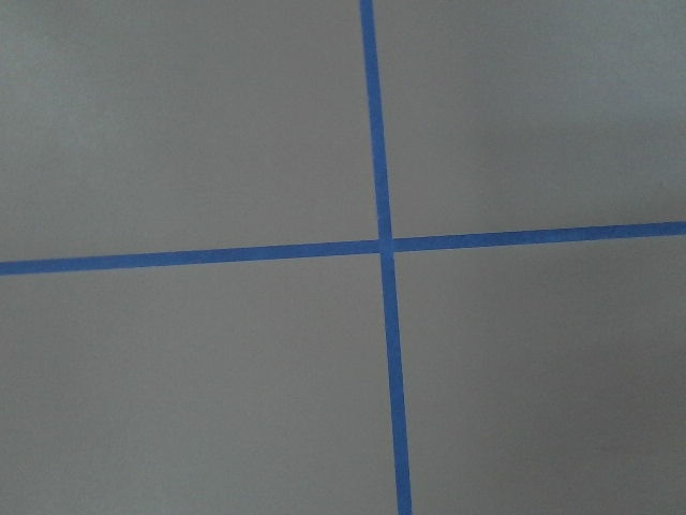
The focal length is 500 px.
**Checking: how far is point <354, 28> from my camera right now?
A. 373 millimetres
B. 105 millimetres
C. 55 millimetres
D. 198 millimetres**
A.

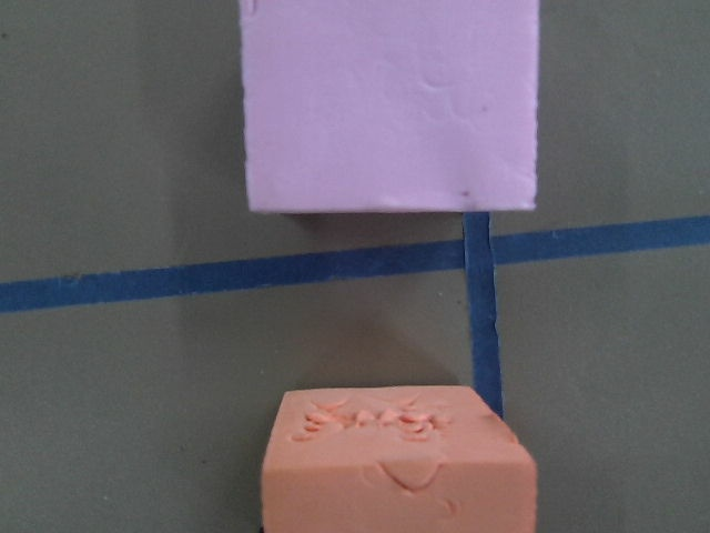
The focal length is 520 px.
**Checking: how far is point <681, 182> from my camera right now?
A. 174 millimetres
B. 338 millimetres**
A.

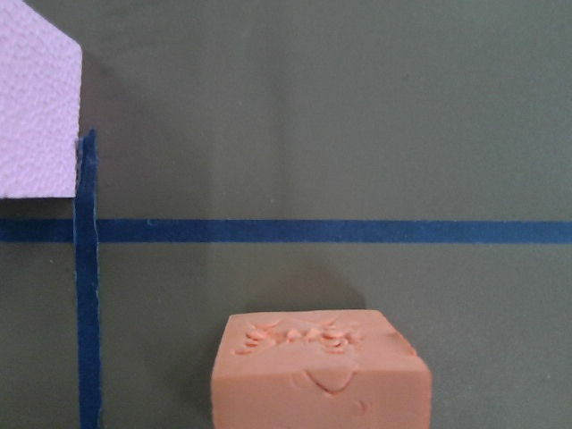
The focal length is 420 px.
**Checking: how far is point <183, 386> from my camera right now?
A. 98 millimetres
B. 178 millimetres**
B.

